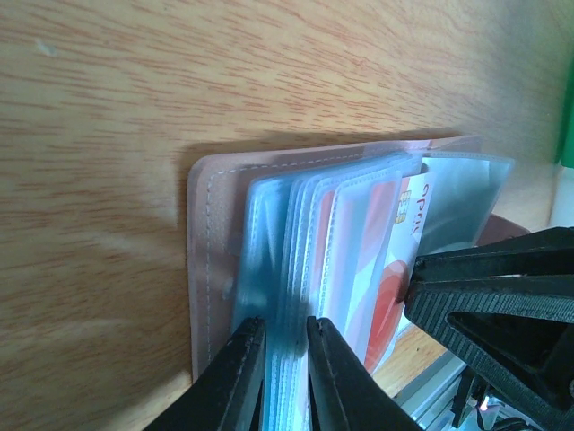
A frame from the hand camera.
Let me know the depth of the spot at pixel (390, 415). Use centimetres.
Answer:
5 centimetres
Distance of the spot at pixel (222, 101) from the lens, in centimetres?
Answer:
8 centimetres
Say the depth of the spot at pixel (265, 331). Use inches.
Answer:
4 inches
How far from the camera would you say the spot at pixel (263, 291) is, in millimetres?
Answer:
87 millimetres
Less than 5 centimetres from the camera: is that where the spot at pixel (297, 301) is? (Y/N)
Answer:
N
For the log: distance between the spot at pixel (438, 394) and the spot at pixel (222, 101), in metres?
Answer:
0.31 metres
